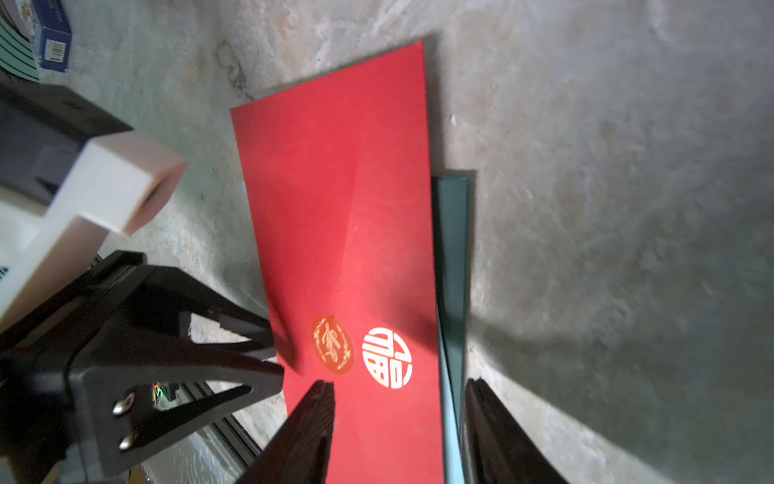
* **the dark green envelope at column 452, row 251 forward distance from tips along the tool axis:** 0.027 m
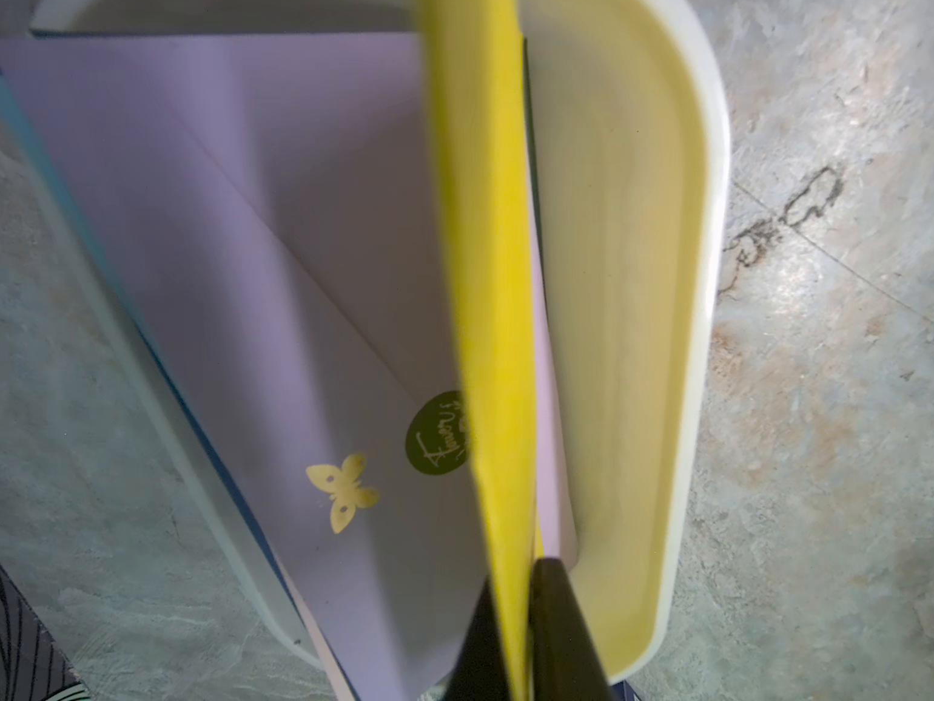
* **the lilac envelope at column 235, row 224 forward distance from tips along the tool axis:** 0.026 m
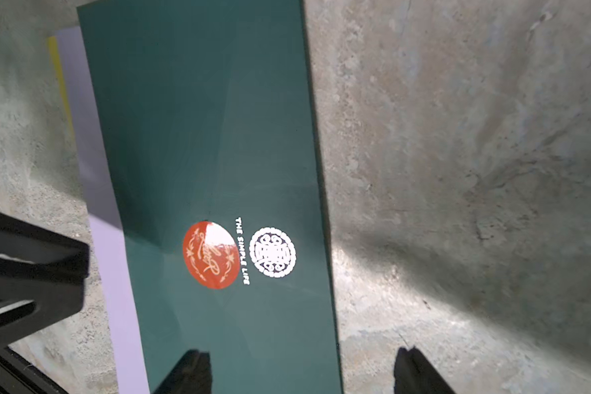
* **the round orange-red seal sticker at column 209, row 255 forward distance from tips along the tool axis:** 0.064 m
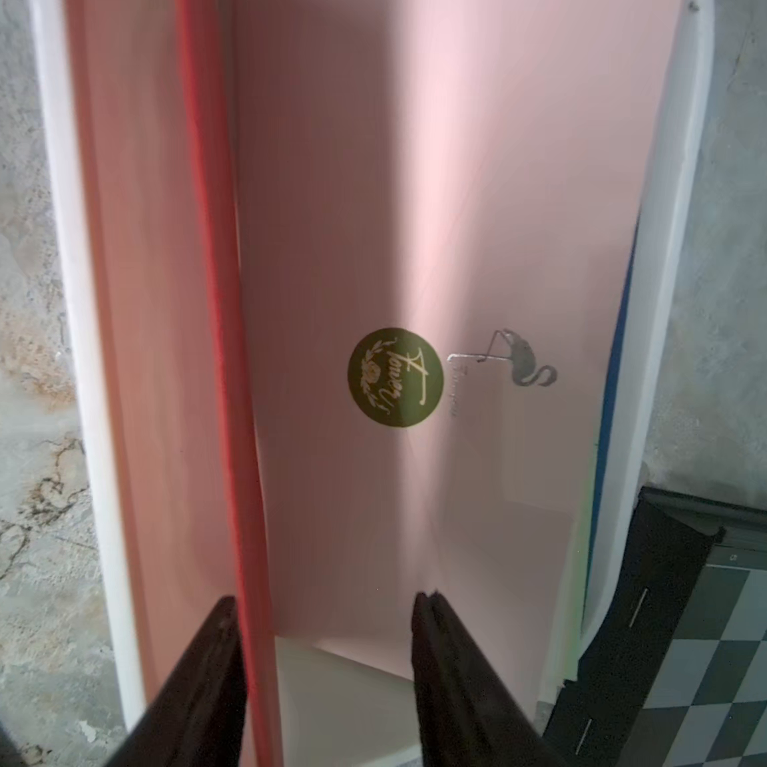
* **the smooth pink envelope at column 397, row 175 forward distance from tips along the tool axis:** 0.069 m
